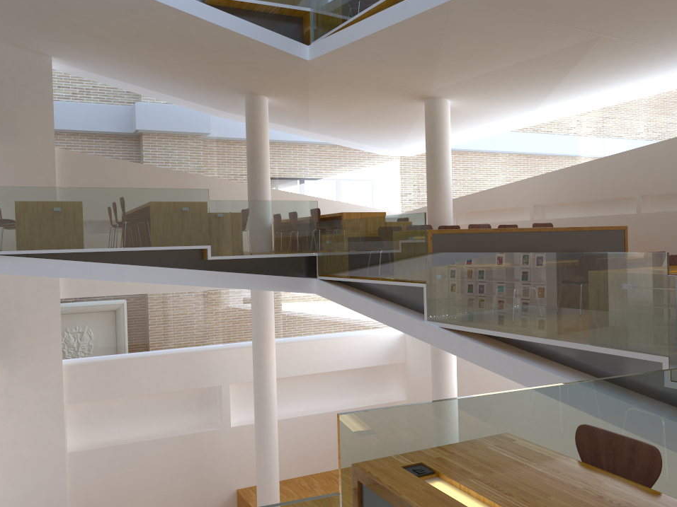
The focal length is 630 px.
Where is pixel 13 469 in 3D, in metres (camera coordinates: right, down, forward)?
(-5.88, 3.91, 11.40)

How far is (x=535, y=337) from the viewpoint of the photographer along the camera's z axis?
566 centimetres

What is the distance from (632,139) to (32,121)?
1023cm

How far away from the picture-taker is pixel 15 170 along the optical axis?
11.4 metres

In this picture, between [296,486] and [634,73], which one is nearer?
[634,73]

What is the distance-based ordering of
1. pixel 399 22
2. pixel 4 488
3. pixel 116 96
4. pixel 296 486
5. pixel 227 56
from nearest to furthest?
pixel 399 22 → pixel 227 56 → pixel 4 488 → pixel 116 96 → pixel 296 486

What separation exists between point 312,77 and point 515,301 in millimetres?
5636

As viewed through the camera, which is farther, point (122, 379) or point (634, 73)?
point (122, 379)

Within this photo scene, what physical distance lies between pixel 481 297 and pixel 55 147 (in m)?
9.26

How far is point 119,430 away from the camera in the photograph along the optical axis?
1271 cm

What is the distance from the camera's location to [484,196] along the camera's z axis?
482 inches

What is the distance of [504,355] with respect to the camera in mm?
5961

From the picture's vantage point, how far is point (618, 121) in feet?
31.2

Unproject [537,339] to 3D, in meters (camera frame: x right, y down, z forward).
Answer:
(1.79, 0.77, 5.64)

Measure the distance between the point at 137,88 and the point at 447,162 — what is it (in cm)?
651

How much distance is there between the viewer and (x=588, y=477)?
2.20m

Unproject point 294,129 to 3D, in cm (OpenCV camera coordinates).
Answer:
(-98, -280, 1411)

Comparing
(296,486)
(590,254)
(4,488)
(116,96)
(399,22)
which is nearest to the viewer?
(590,254)

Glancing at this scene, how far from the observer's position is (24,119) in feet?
37.6

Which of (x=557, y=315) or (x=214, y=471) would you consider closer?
(x=557, y=315)

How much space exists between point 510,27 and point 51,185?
28.4 ft

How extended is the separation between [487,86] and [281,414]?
334 inches

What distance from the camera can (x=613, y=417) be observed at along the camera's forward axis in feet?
9.82
